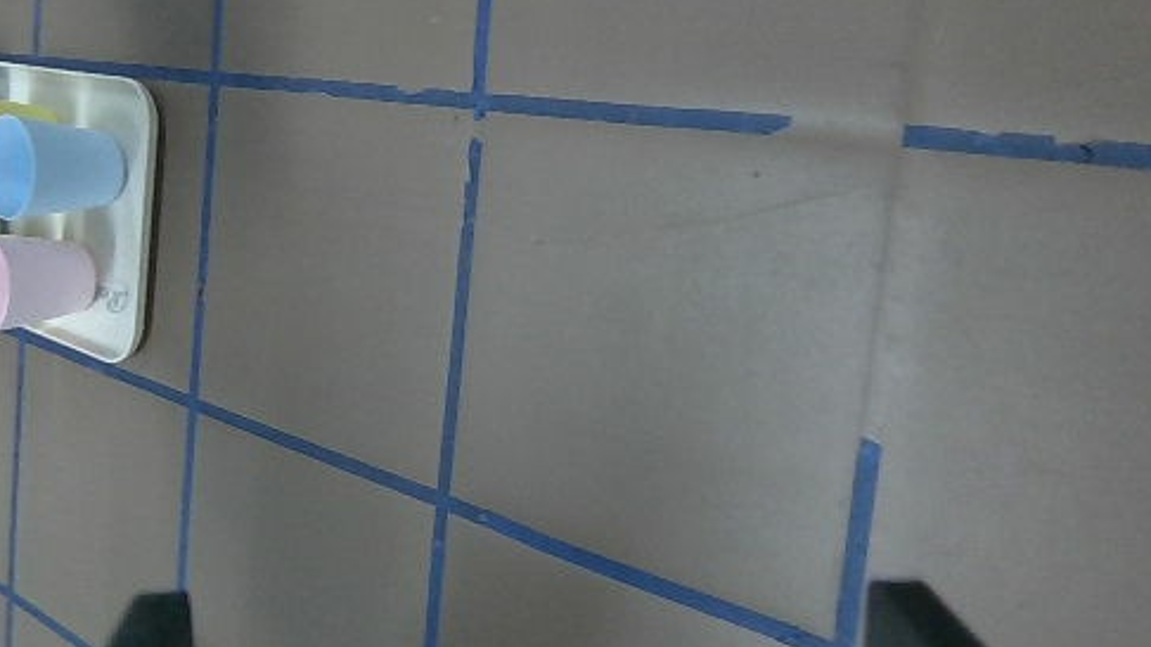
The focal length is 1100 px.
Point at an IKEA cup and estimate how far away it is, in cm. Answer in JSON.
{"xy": [43, 169], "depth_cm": 79.0}
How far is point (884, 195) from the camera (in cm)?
48.7
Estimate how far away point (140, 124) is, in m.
0.836
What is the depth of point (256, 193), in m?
0.759
